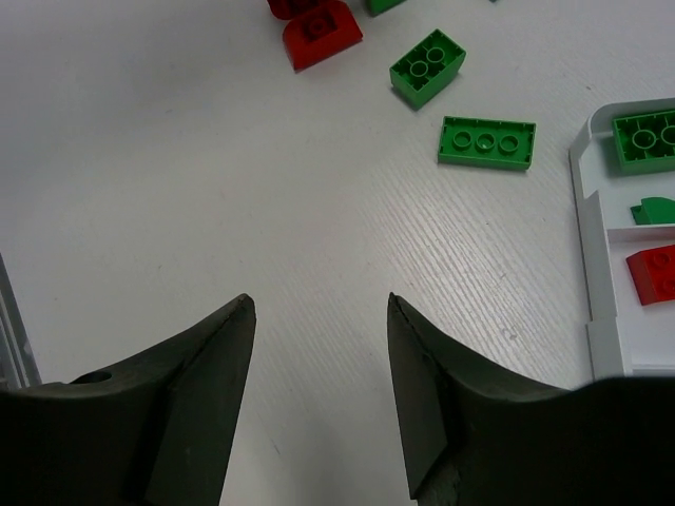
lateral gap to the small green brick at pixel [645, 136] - Right by 204mm.
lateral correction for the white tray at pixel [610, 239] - Right.
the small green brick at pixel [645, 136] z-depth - 263mm.
